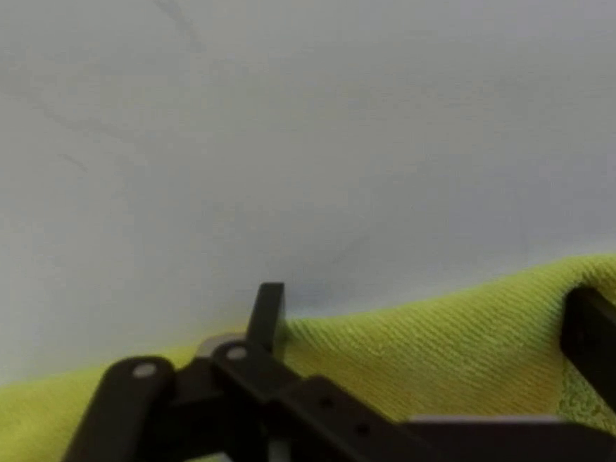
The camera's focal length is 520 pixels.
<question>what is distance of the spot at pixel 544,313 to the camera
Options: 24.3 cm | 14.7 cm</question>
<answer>14.7 cm</answer>
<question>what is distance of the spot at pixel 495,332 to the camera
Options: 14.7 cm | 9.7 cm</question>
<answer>14.7 cm</answer>
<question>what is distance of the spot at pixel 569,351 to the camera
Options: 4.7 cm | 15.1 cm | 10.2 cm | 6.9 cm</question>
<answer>15.1 cm</answer>
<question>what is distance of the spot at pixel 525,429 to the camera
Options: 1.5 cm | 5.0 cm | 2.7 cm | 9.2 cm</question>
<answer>9.2 cm</answer>
